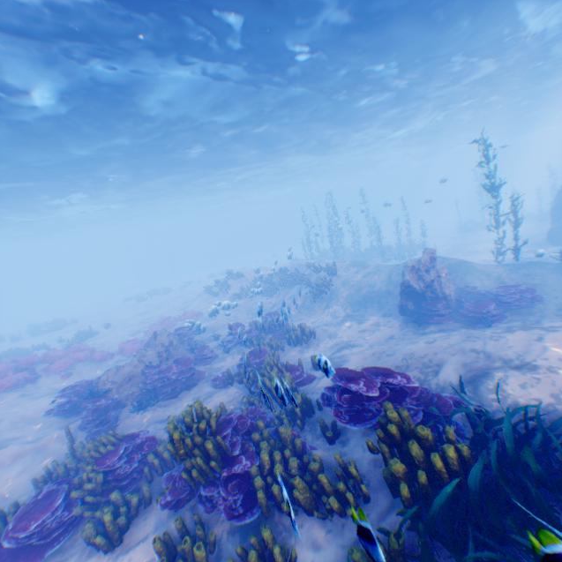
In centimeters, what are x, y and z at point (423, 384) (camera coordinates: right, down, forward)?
(316, 230, 630)

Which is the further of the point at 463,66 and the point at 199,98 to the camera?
the point at 463,66

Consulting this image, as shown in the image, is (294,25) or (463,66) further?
(463,66)

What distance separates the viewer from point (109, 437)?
7.03m

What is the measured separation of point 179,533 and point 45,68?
49.4 ft

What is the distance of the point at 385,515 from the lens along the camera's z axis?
4.07 metres

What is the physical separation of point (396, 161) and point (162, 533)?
59612mm

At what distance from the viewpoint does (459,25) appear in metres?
13.4

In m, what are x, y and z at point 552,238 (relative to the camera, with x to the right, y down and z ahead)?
(19.41, -3.03, 20.20)

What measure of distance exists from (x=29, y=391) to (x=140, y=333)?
26.7 feet

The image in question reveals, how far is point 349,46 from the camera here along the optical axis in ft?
43.1

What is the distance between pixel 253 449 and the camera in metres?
5.80

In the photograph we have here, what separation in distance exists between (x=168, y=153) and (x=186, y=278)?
3324 cm

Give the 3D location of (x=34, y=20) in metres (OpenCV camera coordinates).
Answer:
(-7.33, -7.75, 8.38)

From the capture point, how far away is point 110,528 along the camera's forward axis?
210 inches

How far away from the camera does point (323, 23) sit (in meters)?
11.2

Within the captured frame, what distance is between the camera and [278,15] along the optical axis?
10273mm

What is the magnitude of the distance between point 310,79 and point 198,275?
42.5 meters

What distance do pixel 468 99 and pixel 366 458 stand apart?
31261mm

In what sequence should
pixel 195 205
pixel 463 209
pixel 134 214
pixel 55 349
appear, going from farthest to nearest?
pixel 463 209, pixel 195 205, pixel 134 214, pixel 55 349

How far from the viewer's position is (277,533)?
180 inches

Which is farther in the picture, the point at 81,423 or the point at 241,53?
the point at 241,53

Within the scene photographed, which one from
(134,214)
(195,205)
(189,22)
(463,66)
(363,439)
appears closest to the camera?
(363,439)
